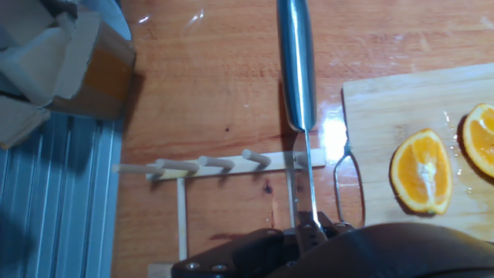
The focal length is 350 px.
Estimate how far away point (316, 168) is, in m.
0.395
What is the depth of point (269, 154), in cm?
39.1
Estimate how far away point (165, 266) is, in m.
0.400
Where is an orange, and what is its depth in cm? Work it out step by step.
Position in the image: (421, 166)
Opposite edges: (421, 130), (421, 211)
Span in the image = 211 - 130 = 81 px
True span: about 7.6 cm
Depth = focal length * true span / span in the image = 350 * 7.6 / 81 = 32.8 cm
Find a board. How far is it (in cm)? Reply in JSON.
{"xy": [398, 104], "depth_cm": 37.0}
